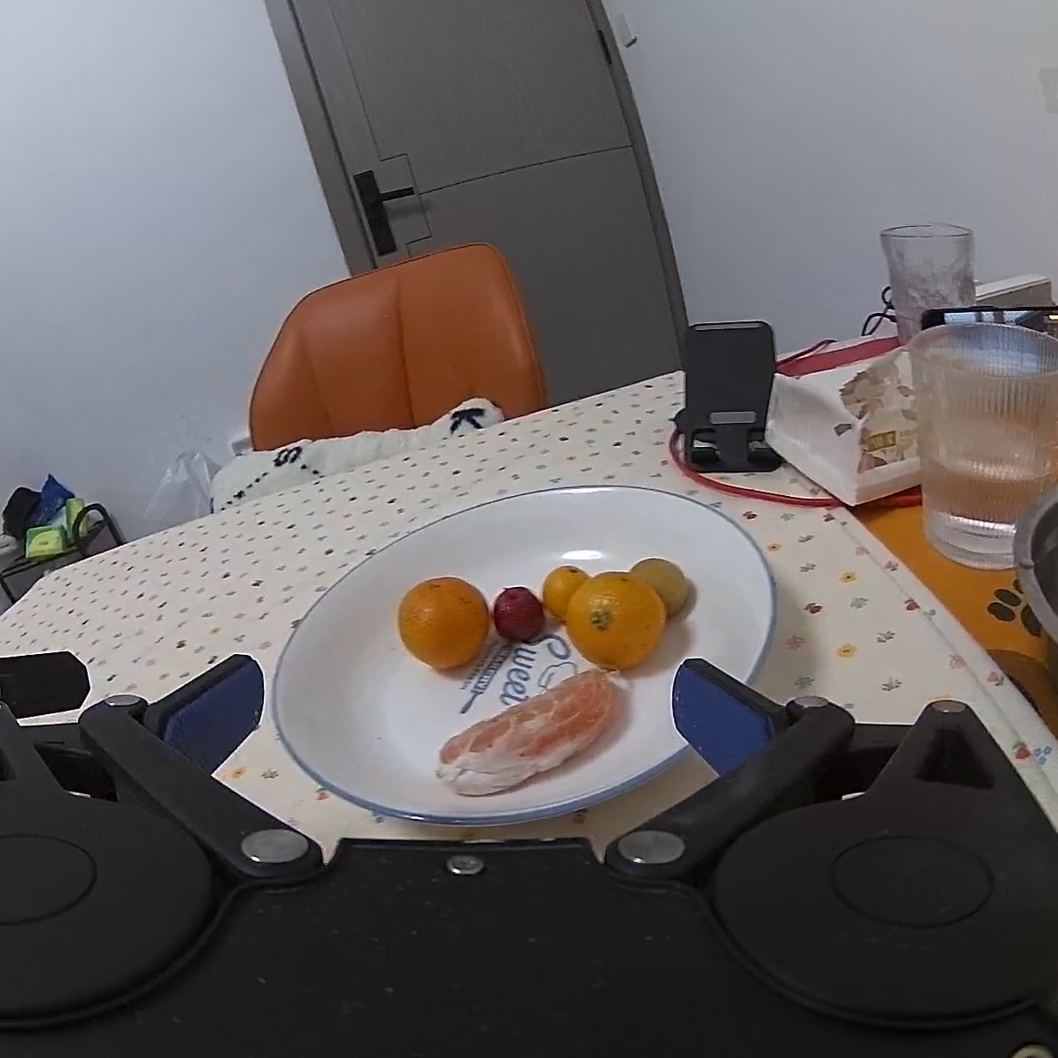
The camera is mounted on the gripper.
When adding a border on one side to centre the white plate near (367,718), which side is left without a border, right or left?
right
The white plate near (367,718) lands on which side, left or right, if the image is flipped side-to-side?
right
